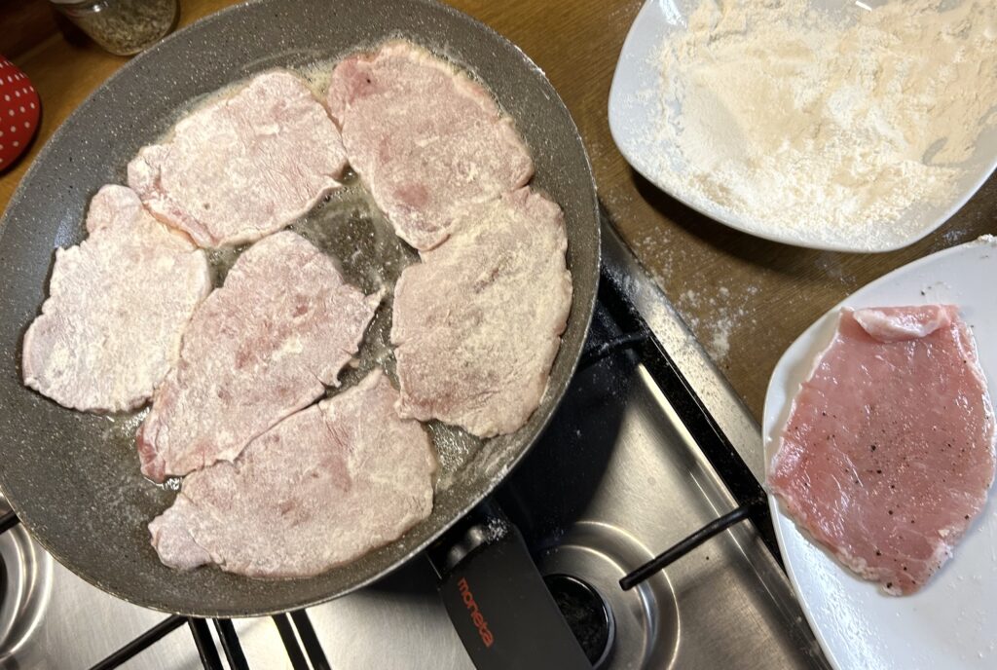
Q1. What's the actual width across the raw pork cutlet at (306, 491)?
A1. 0.072 m

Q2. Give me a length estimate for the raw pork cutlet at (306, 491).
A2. 0.140 m

